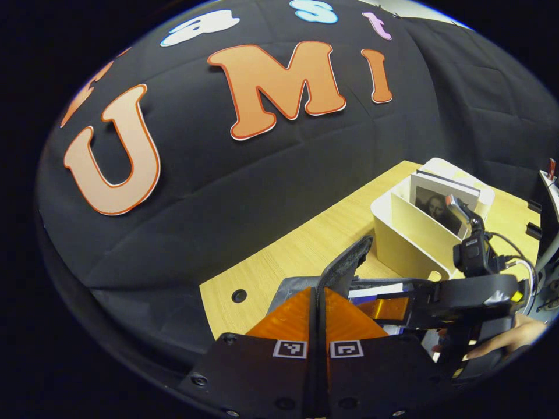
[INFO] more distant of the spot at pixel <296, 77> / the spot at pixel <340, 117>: The spot at pixel <340, 117>.
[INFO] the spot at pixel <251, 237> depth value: 62.1 cm.
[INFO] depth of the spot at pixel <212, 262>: 59.3 cm.
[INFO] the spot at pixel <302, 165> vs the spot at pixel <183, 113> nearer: The spot at pixel <183, 113>.
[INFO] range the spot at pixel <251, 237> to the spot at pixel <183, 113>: 47.2 cm.
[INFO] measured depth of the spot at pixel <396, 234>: 32.2 cm.
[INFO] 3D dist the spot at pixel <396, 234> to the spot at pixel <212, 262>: 56.6 cm.
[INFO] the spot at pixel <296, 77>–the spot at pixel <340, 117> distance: 23.0 cm.
